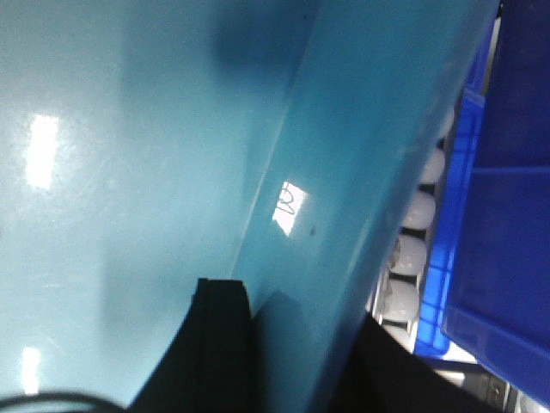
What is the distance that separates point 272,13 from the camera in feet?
0.52

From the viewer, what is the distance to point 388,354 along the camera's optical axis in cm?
7.9

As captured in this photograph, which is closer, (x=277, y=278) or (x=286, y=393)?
(x=286, y=393)

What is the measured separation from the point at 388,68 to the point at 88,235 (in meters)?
0.13

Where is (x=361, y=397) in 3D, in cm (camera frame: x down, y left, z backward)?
(3.4, -1.4, -7.1)

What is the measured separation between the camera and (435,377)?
0.07 meters

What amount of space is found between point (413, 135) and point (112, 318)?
15.0 cm

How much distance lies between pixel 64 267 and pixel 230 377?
0.369 feet

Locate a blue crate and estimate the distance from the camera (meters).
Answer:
[507,172], 0.290 meters

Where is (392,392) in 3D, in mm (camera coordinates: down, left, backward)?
(31, -18, -67)

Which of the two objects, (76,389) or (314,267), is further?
(76,389)

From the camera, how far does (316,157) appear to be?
0.362 feet

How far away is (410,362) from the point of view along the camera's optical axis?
0.08 meters

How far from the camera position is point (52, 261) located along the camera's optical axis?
160 mm

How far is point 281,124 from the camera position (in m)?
0.17

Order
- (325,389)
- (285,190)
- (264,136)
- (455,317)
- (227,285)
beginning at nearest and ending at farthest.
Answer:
(325,389) → (227,285) → (285,190) → (264,136) → (455,317)

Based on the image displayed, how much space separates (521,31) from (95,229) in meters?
0.29

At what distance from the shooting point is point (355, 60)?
10.1 centimetres
